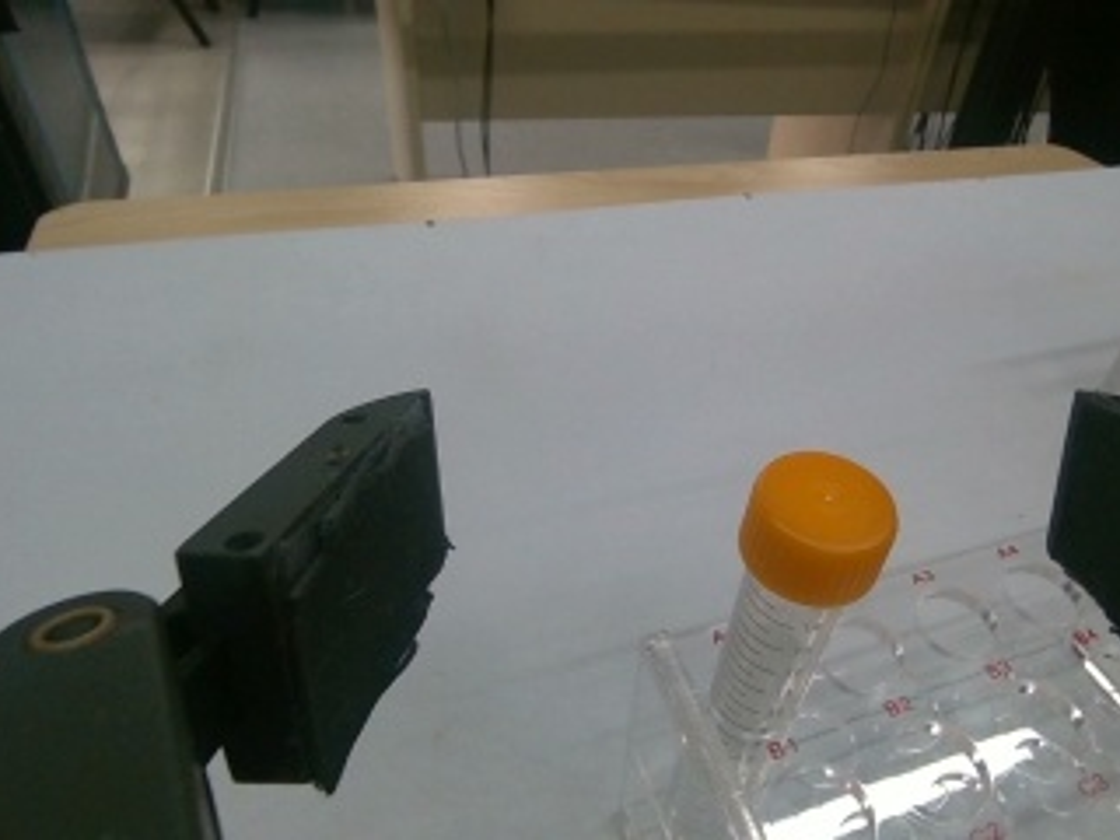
the orange cap at (820, 523) est. width: 2.0 cm
the orange cap at (820, 523) distance to camera: 10.2 cm
